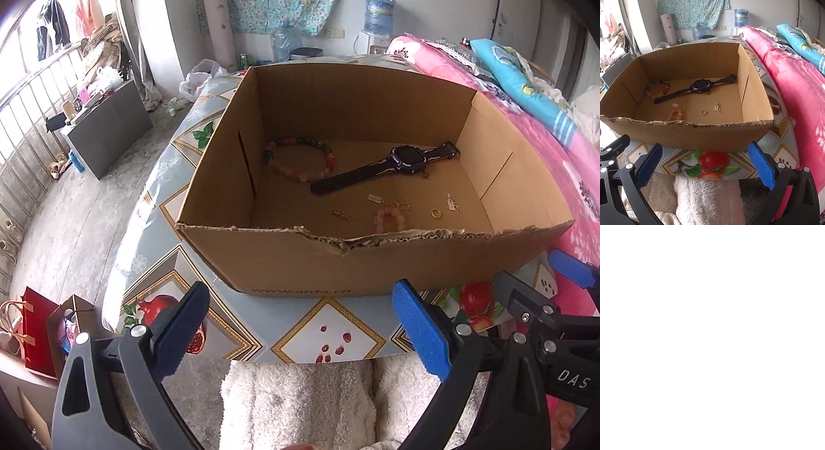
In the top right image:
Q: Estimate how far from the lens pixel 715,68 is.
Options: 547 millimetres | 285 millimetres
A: 285 millimetres
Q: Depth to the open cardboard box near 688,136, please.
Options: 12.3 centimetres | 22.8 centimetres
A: 12.3 centimetres
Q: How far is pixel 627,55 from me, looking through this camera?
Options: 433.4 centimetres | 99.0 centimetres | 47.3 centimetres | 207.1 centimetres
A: 99.0 centimetres
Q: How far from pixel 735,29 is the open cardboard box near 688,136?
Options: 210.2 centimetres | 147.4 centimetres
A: 210.2 centimetres
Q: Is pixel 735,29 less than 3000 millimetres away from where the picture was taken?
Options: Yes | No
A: Yes
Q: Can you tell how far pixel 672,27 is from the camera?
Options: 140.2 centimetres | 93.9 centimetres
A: 140.2 centimetres
